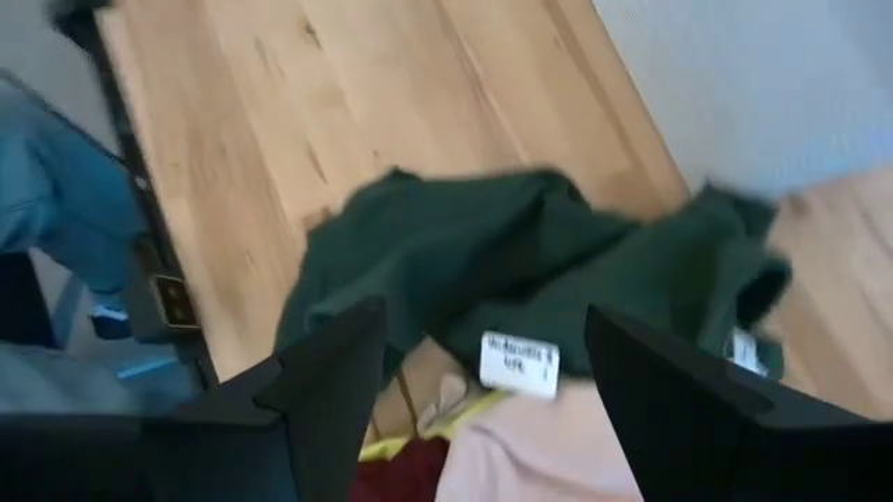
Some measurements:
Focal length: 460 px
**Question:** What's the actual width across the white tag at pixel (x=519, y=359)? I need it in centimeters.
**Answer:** Maybe 3.5 cm.

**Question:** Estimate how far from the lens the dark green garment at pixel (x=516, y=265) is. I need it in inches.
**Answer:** Close to 13.3 in.

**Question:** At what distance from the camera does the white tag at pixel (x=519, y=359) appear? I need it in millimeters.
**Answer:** That's 285 mm.

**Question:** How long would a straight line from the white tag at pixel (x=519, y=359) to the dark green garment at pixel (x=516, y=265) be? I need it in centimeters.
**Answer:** roughly 7.8 cm

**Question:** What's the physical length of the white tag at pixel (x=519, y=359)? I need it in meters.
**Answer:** It's 0.050 m long.

